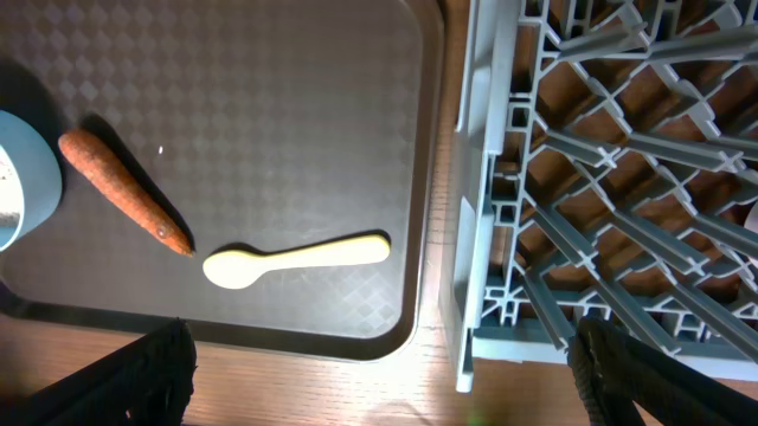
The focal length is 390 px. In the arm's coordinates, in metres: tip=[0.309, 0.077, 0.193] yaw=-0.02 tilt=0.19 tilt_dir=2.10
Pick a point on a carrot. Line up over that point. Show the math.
Carrot: pixel (88, 154)
Where the gripper would land: (403, 186)
Error right in the picture ≈ -0.234 m
Error up in the picture ≈ 0.023 m
Picture right, in the arm's axes = (cos(yaw), sin(yaw)) = (cos(-0.02), sin(-0.02)) = (1.000, -0.020)
Picture up, in the arm's axes = (-sin(yaw), cos(yaw)) = (0.020, 1.000)
Move = error right · picture right + error up · picture up = -0.234 · (1.000, -0.020) + 0.023 · (0.020, 1.000) = (-0.234, 0.028) m
Goal = tip + move = (0.309, 0.077) + (-0.234, 0.028) = (0.075, 0.105) m
Length of the move = √((-0.234)² + 0.028²) = 0.236 m
Lined up before moving (within 0.02 m)? 0.236 ≥ 0.02, so no
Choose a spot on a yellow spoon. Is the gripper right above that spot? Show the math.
Yellow spoon: pixel (232, 266)
Where the gripper would land: (403, 186)
Error right in the picture ≈ -0.140 m
Error up in the picture ≈ -0.072 m
Picture right, in the arm's axes = (cos(yaw), sin(yaw)) = (cos(-0.02), sin(-0.02)) = (1.000, -0.020)
Picture up, in the arm's axes = (-sin(yaw), cos(yaw)) = (0.020, 1.000)
Move = error right · picture right + error up · picture up = -0.140 · (1.000, -0.020) + (-0.072) · (0.020, 1.000) = (-0.141, -0.069) m
Goal = tip + move = (0.309, 0.077) + (-0.141, -0.069) = (0.168, 0.008) m
Length of the move = √((-0.141)² + (-0.069)²) = 0.157 m
Lined up (within 0.02 m)? 0.157 ≥ 0.02, so no
